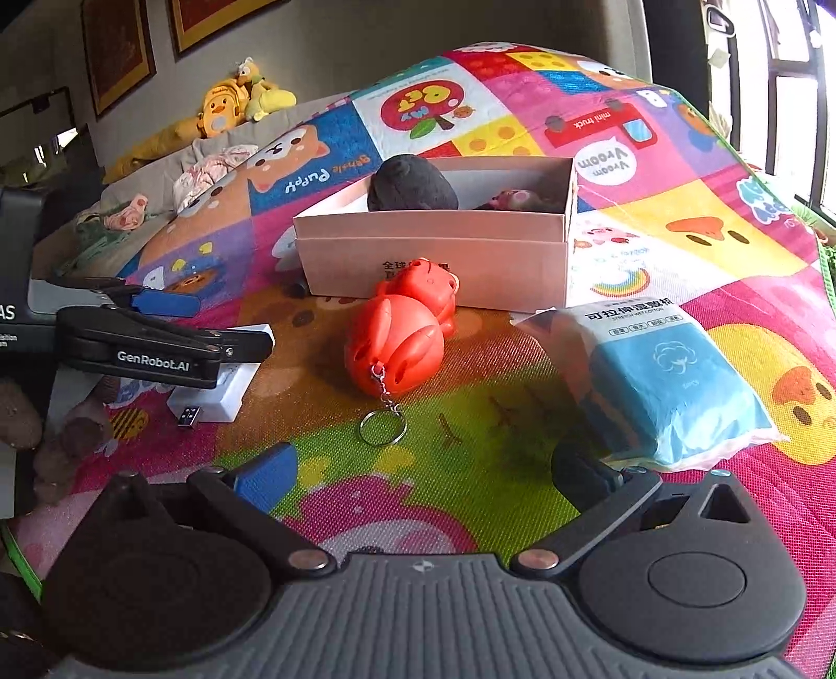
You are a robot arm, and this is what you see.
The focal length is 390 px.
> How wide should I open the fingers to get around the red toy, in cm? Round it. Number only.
4
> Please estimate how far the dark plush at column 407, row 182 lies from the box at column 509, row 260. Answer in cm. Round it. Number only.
15
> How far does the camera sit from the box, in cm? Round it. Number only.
23
